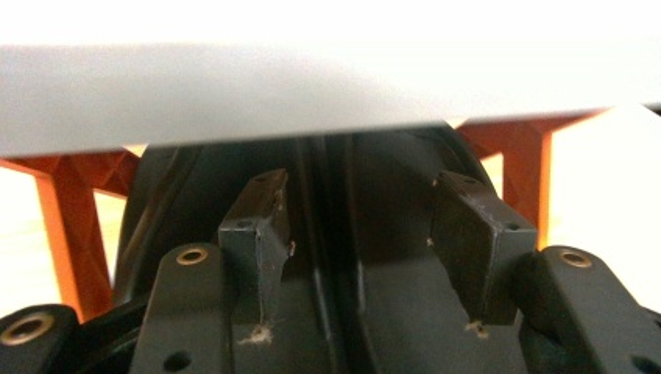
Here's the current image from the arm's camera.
distance the orange legs at x=69, y=226 to the spot at x=83, y=229:
1.1 centimeters.
the spot at x=544, y=194 distance from lens:
18.7 centimeters.
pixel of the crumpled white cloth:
Not in this picture.
